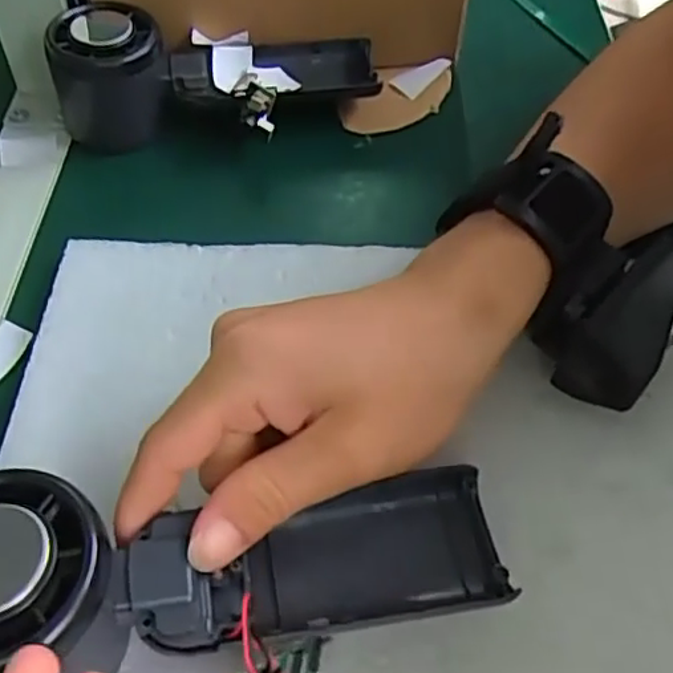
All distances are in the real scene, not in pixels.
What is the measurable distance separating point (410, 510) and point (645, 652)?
8.1 cm

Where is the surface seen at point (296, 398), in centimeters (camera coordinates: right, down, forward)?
(-1.2, 1.8, 21.7)

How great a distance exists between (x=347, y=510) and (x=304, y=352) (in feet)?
0.176

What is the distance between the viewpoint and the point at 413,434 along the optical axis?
0.228 metres

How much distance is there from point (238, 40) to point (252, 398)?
239 mm

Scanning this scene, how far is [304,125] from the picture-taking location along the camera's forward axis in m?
0.384

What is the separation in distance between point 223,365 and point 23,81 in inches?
10.94

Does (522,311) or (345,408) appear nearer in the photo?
(345,408)

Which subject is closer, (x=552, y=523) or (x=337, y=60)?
(x=552, y=523)

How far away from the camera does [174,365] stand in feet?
0.963

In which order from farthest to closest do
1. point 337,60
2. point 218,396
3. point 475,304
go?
point 337,60 → point 475,304 → point 218,396

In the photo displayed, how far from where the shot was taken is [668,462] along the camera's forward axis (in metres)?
0.274

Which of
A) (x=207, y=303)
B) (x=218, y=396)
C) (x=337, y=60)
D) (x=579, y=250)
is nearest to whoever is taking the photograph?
(x=218, y=396)

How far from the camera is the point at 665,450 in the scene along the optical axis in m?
0.277

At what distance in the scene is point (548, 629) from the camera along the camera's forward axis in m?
0.243

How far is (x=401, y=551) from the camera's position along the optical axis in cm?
23.2

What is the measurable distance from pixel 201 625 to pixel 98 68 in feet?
0.831

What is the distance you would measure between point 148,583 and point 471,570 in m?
0.093

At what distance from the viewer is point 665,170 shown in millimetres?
323

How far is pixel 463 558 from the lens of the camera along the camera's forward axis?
0.230 meters

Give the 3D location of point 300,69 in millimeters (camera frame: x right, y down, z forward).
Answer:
(-19, -143, 400)

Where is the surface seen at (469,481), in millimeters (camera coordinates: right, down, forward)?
(40, 44, 238)

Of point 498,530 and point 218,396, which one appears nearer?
point 218,396
